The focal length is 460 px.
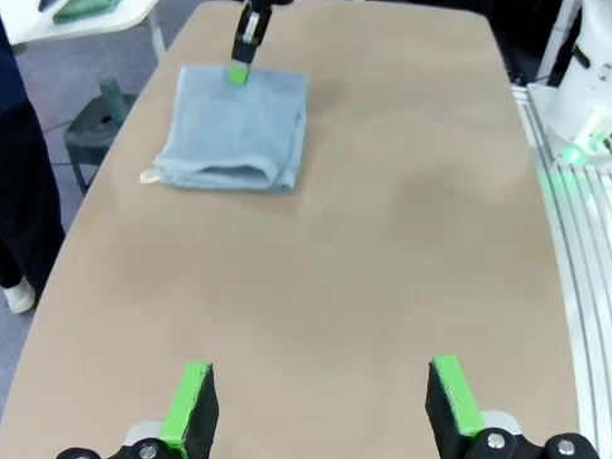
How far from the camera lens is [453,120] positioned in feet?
2.061

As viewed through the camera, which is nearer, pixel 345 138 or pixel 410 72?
pixel 345 138

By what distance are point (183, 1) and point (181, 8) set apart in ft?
0.321

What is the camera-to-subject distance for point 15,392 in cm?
41.0

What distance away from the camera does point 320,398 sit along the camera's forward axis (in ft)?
1.334

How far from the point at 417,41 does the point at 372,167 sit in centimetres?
34.2

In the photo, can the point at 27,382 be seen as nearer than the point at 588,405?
Yes

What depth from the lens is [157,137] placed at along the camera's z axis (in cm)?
63.2

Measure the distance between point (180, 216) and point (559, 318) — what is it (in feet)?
1.485

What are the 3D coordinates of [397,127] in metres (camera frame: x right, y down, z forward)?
(0.127, -0.143, 0.621)

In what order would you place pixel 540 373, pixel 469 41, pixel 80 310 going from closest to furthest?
pixel 540 373
pixel 80 310
pixel 469 41

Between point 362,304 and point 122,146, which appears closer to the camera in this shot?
point 362,304

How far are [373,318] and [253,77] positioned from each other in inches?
13.51

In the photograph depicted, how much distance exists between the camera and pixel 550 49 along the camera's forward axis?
5.865 feet

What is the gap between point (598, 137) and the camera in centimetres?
73.9

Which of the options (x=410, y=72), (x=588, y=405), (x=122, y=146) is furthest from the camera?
(x=410, y=72)

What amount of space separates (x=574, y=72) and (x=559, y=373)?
583 mm

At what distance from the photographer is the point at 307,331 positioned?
17.62 inches

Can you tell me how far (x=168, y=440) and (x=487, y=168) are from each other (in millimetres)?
561

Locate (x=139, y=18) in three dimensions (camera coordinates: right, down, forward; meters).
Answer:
(-0.372, -0.474, 0.909)

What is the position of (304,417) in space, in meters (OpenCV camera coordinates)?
(-0.003, 0.172, 0.396)

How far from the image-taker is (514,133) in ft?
2.009

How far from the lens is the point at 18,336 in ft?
4.594
